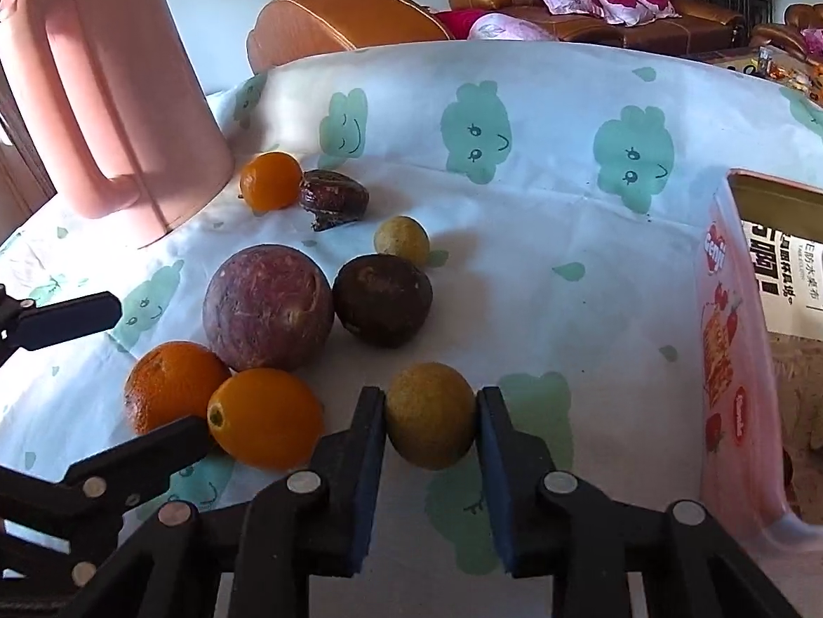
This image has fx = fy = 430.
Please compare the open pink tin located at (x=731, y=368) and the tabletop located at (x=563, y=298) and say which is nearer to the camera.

open pink tin

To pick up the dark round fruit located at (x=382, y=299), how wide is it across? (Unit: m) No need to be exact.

0.04

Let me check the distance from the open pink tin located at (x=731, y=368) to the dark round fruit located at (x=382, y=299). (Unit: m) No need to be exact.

0.13

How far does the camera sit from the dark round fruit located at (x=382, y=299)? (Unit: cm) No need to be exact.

16

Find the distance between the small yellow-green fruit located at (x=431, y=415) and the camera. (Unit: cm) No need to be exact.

11

